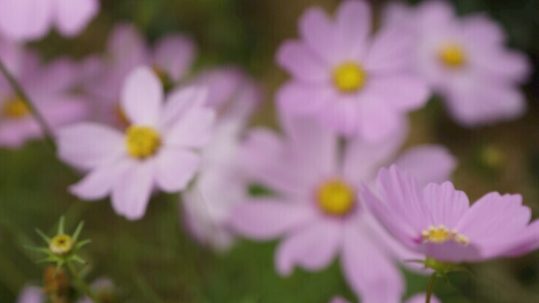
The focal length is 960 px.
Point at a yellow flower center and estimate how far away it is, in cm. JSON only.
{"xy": [444, 236], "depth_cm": 31.0}
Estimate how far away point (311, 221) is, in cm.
44.8
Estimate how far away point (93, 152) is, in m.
0.39
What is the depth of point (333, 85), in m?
0.44
